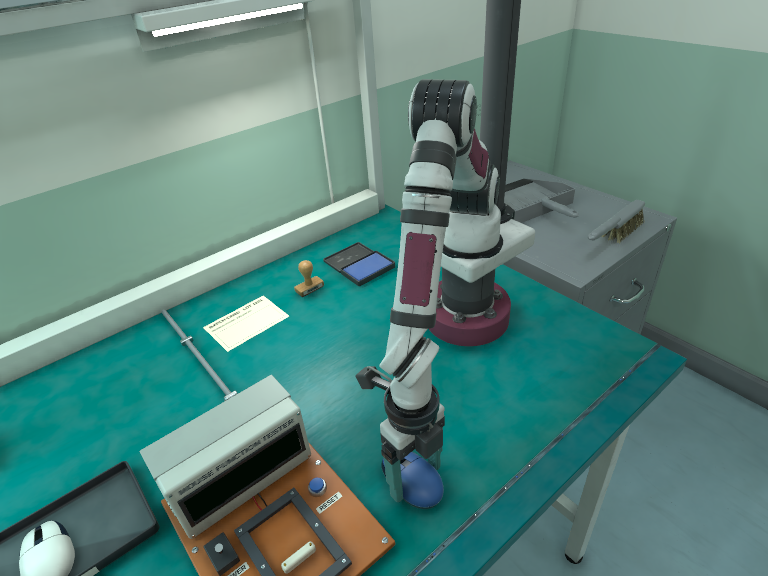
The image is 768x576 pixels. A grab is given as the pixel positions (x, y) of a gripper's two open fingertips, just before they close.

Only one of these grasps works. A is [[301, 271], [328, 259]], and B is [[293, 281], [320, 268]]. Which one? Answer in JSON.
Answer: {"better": "B", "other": "finger_hits_object"}

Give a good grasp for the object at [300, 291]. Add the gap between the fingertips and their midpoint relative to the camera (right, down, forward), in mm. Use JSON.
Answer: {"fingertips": [[292, 280], [319, 267]], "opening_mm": 71, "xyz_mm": [-170, -31, 1128]}

